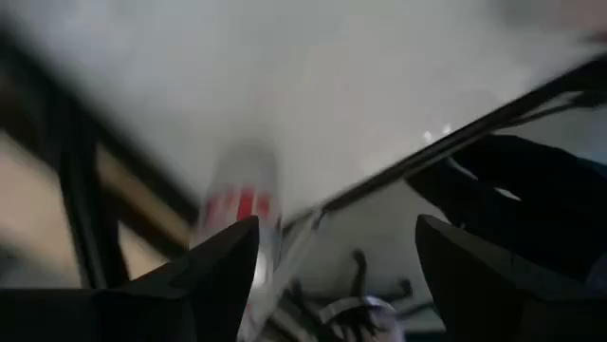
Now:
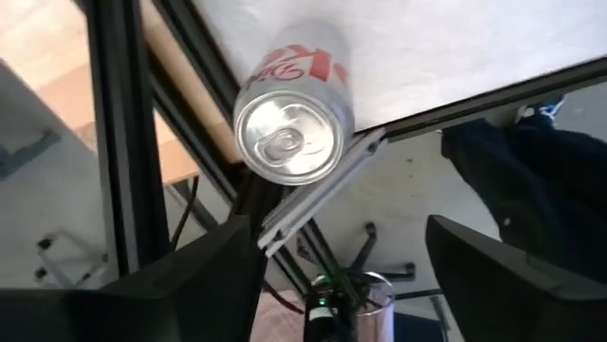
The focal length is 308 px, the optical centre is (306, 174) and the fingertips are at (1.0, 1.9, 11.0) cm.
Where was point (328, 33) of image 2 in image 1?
[256, 157]
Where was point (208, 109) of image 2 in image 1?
[166, 222]
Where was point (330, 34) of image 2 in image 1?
[257, 157]
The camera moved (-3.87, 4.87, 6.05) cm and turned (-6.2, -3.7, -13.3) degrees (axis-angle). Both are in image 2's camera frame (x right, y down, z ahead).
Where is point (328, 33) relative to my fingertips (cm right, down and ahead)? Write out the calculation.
In image 1: (256, 157)
Lens distortion: small
Without the rotation = (256, 157) rotated by (6.2, 3.7, 13.3) degrees = (285, 115)
Parallax in y = 115 - 33 = 82 px
Pixels from centre = 115 - 174 = -59 px
Depth = (focal length * move down - pixels from centre * move ahead) / parallax = (308 * 4.87 - (-59) * 6.05) / 82 = (1499.96 - (-356.95)) / 82 = 1856.91 / 82 = 22.6 cm
Right of the camera = (x - centre x) * depth / focal length = (328 - 306) * 22.6 / 308 = 1.6 cm
Down from the camera = (y - centre y) * depth / focal length = (33 - 174) * 22.6 / 308 = -10.3 cm
From the fingertips = (right, down, depth) - fingertips = (1.6, -10.3, 22.6) - (1.0, 1.9, 11.0) = (0.6, -12.2, 11.6) cm
Is that point where the fingertips would close? no
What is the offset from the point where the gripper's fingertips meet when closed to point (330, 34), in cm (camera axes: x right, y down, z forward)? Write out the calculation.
In image 1: (257, 157)
Lens distortion: small
Without the rotation = (257, 157) rotated by (6.2, 3.7, 13.3) degrees = (286, 115)
Parallax in y = 115 - 34 = 81 px
Pixels from centre = 115 - 174 = -59 px
Depth = (focal length * move down - pixels from centre * move ahead) / parallax = (308 * 4.87 - (-59) * 6.05) / 81 = (1499.96 - (-356.95)) / 81 = 1856.91 / 81 = 22.9 cm
Right of the camera = (x - centre x) * depth / focal length = (330 - 306) * 22.9 / 308 = 1.8 cm
Down from the camera = (y - centre y) * depth / focal length = (34 - 174) * 22.9 / 308 = -10.4 cm
From the fingertips = (right, down, depth) - fingertips = (1.8, -10.4, 22.9) - (1.0, 1.9, 11.0) = (0.8, -12.3, 11.9) cm
Is that point where the fingertips would close? no
